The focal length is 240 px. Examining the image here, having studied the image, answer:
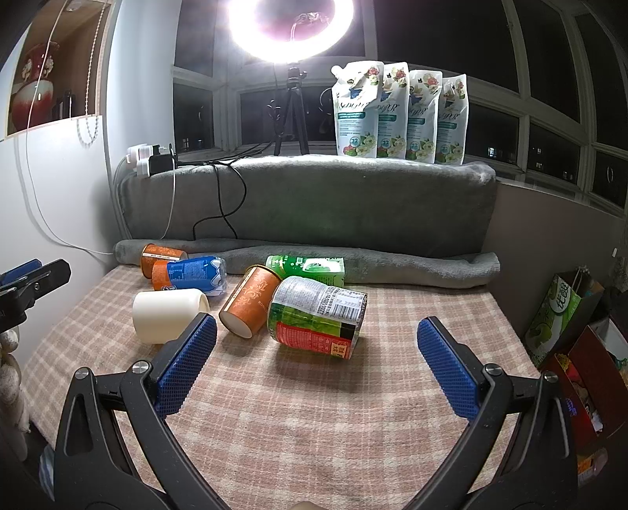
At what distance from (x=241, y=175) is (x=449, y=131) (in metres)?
0.434

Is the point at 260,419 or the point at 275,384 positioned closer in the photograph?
the point at 260,419

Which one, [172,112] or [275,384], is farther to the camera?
[172,112]

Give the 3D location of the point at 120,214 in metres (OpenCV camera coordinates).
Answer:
(-0.510, -0.087, 0.475)

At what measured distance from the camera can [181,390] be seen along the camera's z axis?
67 millimetres

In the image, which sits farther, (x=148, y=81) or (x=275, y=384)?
(x=148, y=81)

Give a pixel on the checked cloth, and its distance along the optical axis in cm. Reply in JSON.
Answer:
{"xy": [314, 412], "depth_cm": 19.8}

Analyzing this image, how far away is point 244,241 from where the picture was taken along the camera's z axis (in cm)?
44.1

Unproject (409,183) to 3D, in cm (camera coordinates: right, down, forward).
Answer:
(15.3, -10.5, 36.6)

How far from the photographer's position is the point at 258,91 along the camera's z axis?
995mm

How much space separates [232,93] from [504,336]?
1335 millimetres

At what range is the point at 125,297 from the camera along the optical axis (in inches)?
13.68

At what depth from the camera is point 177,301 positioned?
25.5 centimetres

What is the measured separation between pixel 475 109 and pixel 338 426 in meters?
1.332

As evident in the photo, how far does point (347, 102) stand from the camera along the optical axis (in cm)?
43.7

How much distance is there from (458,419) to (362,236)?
1.060 ft

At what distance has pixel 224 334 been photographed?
297 mm

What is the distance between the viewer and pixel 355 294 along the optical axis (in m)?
0.253
